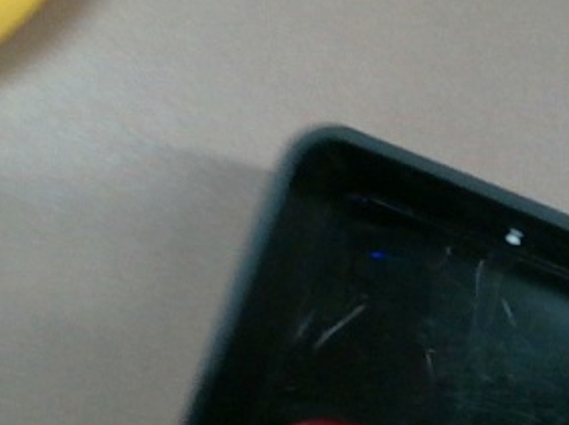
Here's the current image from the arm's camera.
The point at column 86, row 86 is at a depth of three hundred sixteen millimetres.
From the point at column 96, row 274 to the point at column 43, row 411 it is fifty-nine millimetres.
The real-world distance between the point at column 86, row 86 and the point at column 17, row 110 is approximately twenty-nine millimetres.
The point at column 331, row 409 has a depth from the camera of two hundred ninety-six millimetres.
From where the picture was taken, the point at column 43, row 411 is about three hundred fifteen millimetres away.
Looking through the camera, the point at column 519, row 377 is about two hundred eighty-seven millimetres away.
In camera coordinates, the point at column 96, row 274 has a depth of three hundred fourteen millimetres.
